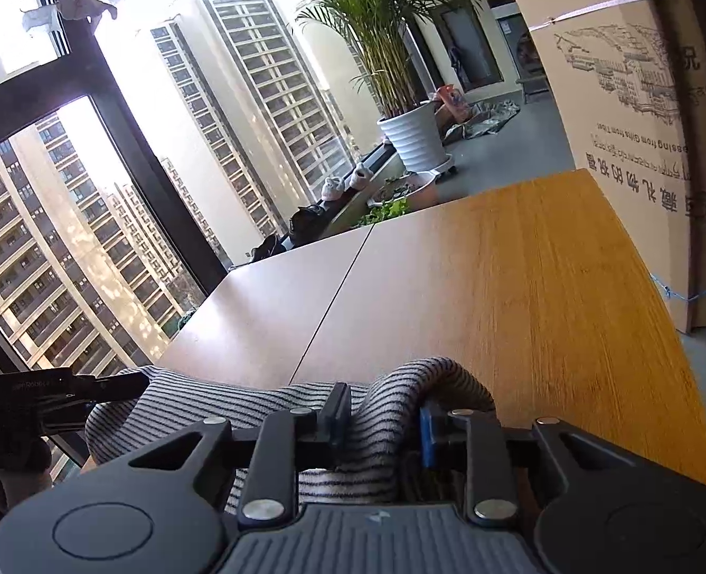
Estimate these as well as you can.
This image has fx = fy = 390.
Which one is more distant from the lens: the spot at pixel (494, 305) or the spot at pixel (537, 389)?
The spot at pixel (494, 305)
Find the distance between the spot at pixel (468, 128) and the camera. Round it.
~108 in
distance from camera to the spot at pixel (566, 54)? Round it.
~25 in
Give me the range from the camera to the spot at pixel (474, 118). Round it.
~115 in
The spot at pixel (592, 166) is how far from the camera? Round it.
~31 in
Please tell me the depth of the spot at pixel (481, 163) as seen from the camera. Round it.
~81 in
